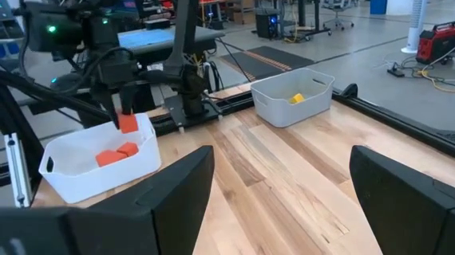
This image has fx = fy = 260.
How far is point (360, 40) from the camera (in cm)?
439.3
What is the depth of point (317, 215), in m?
0.40
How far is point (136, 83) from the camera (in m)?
0.50
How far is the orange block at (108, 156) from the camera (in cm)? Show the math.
True size: about 5.0 cm
Edges: (96, 160), (120, 153)
Apparent size = sqrt((120 - 96)^2 + (160 - 153)^2) = 25 px
Distance from the camera = focal length * true size / apparent size = 260 * 5.0 / 25 = 52.0 cm
